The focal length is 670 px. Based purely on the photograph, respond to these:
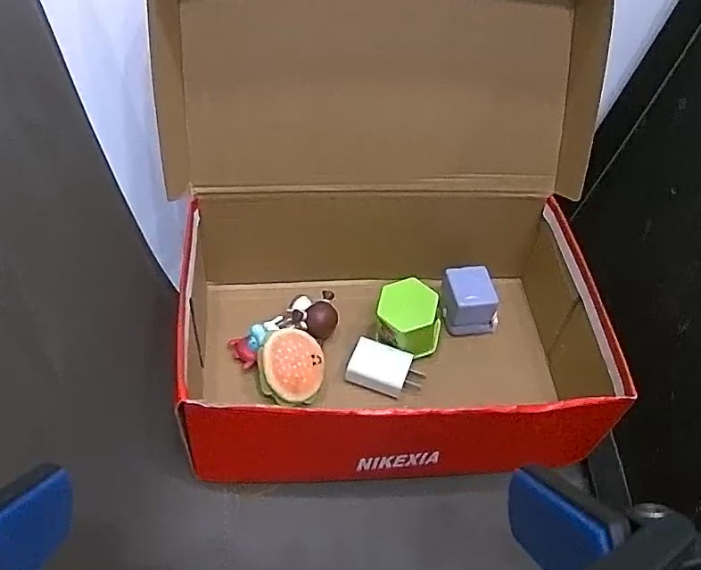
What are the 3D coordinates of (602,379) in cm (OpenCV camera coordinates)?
(19.6, 7.2, 48.4)

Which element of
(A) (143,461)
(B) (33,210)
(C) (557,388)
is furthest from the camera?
(C) (557,388)

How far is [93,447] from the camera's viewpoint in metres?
0.372

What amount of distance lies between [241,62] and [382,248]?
21.2cm

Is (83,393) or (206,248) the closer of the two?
(83,393)

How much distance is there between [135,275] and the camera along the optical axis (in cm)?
48.6

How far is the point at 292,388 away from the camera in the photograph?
51.3cm

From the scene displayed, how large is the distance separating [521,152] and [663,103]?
0.147m

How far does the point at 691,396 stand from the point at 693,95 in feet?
0.831

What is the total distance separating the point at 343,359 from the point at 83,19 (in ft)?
1.198

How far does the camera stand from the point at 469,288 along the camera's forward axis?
573 mm

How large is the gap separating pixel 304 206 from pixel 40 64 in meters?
0.256

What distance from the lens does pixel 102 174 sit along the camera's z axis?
17.85 inches

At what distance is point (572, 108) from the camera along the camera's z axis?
526 millimetres

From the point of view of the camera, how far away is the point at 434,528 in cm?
47.5

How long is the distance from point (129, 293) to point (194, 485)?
152 millimetres

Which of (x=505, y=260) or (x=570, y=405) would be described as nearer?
(x=570, y=405)

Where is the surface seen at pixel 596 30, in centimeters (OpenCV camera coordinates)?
(19.8, -20.4, 47.6)

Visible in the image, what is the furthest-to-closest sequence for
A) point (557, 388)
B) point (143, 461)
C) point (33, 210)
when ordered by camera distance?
1. point (557, 388)
2. point (143, 461)
3. point (33, 210)

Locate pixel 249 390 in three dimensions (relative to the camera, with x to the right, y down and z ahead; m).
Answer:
(-0.084, 0.087, 0.537)

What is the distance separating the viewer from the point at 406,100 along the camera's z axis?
51.6 cm

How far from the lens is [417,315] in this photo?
540 millimetres

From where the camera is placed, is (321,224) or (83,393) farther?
(321,224)
